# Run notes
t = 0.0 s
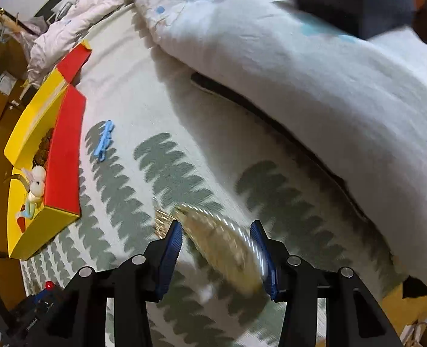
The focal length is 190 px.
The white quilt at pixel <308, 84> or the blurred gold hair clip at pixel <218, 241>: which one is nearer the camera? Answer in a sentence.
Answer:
The white quilt is nearer.
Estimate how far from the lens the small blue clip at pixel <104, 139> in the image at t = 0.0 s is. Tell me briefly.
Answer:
About 208 mm.
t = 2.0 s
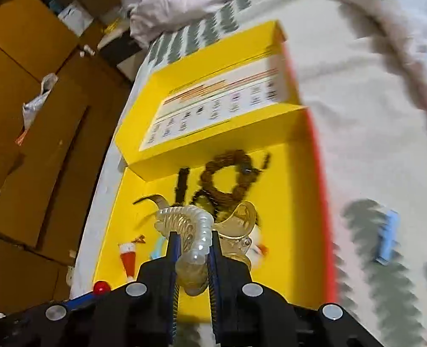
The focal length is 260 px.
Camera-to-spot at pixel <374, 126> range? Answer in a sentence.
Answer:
I'd estimate 305 mm.
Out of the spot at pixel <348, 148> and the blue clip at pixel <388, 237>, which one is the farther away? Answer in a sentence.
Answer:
It's the spot at pixel <348, 148>.
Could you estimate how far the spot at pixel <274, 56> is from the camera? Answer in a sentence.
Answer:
I'd say 461 mm.
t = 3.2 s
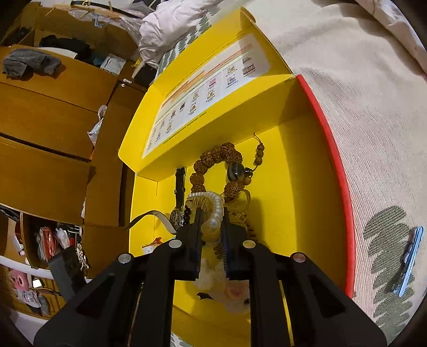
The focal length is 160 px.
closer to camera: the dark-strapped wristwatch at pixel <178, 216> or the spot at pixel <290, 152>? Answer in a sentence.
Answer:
I'd say the spot at pixel <290, 152>.
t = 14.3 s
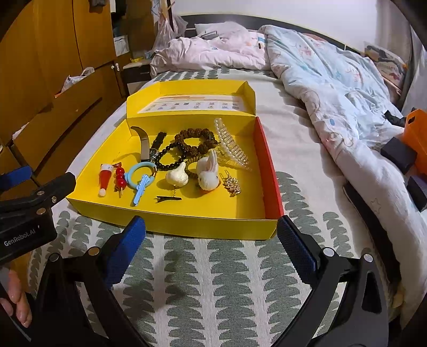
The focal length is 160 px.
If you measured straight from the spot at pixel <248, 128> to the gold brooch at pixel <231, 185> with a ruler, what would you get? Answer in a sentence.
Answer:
My estimate is 165 mm.
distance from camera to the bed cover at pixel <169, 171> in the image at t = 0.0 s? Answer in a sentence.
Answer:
I'd estimate 182 mm.
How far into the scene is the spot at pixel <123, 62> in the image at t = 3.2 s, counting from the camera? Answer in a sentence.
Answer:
It's roughly 1278 mm from the lens.
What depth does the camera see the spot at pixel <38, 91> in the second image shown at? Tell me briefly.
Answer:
Looks like 1096 mm.
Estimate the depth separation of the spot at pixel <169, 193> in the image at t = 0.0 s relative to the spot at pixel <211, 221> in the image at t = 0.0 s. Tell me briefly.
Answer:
By about 34 mm.
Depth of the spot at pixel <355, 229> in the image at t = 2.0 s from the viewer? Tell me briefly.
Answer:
256 mm.
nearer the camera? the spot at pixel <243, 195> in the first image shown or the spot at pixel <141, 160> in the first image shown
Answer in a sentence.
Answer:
That's the spot at pixel <243, 195> in the first image shown.
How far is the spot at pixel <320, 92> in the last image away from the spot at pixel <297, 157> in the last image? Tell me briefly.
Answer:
Roughly 282 mm in a straight line.
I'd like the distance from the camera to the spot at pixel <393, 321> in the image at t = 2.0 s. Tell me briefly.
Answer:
Approximately 183 mm.
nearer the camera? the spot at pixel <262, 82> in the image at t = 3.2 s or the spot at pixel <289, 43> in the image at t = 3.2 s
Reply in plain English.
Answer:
The spot at pixel <262, 82> in the image at t = 3.2 s, by the look of it.
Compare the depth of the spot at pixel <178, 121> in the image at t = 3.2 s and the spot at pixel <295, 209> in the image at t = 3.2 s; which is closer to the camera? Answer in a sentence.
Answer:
The nearer one is the spot at pixel <295, 209> in the image at t = 3.2 s.
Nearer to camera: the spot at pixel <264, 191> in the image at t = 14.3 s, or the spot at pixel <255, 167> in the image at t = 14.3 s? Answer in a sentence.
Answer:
Pretty sure it's the spot at pixel <264, 191> in the image at t = 14.3 s.
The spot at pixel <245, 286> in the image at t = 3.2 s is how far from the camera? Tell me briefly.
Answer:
Approximately 103 mm.
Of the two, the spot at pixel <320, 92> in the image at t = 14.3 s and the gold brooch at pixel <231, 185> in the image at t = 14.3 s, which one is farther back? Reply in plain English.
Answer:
The spot at pixel <320, 92> in the image at t = 14.3 s.
